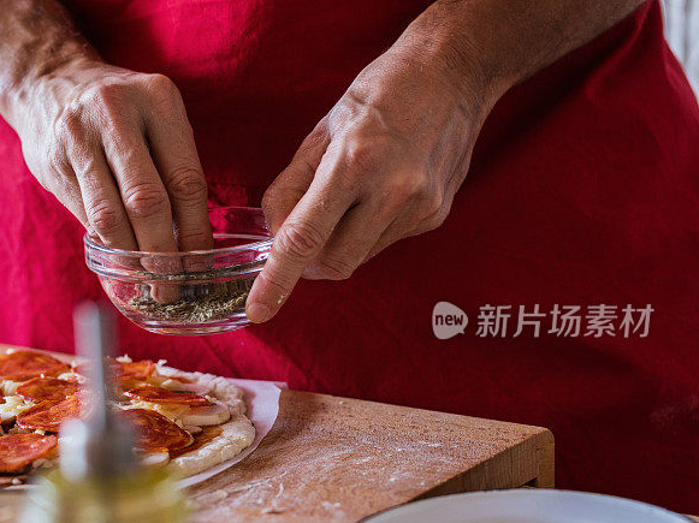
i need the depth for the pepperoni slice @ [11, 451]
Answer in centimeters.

That's 95 cm.

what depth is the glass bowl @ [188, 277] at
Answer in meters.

The camera is 0.99 m from the glass bowl @ [188, 277].

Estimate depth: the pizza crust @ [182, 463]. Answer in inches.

37 in, roughly.

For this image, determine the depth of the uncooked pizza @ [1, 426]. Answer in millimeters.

I'd estimate 1019 mm.

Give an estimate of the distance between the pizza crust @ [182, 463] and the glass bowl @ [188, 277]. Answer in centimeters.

I get 12 cm.

